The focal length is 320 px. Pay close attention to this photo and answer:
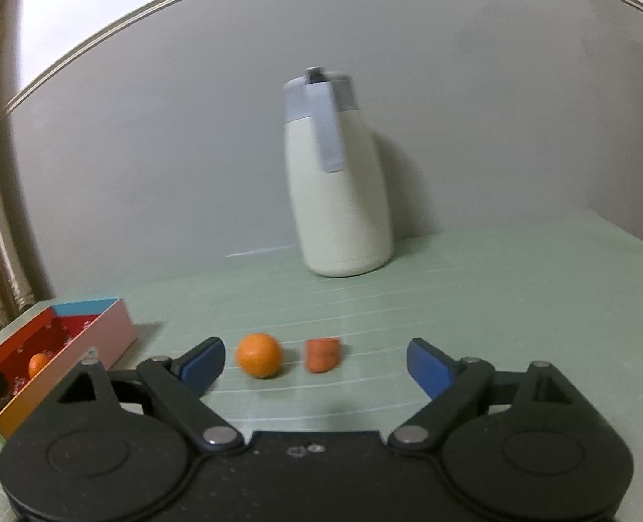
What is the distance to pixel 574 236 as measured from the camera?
39.1 centimetres

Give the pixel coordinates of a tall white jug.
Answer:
(340, 179)

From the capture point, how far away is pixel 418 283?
36.8cm

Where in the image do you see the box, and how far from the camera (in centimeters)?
(77, 344), 25.1 centimeters

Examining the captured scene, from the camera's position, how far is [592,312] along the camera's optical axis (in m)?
0.228

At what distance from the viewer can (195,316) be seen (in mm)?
396

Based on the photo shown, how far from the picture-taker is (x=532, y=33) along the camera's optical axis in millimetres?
386

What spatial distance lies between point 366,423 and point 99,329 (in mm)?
293

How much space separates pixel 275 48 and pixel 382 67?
17.6cm

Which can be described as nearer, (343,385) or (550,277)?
(343,385)

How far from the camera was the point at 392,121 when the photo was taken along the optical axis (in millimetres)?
475

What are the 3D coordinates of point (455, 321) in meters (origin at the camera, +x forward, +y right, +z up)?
(0.282, 0.126, -0.056)

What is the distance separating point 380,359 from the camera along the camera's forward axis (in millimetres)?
257

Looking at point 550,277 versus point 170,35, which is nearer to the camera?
point 550,277

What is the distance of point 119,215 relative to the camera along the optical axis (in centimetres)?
56.0

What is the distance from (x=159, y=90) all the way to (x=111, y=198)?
23.6 centimetres

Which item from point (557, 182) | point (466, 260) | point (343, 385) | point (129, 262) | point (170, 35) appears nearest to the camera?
point (343, 385)

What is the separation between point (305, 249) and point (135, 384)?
0.370 meters

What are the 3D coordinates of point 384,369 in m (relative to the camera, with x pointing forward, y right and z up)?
(0.243, 0.050, -0.086)
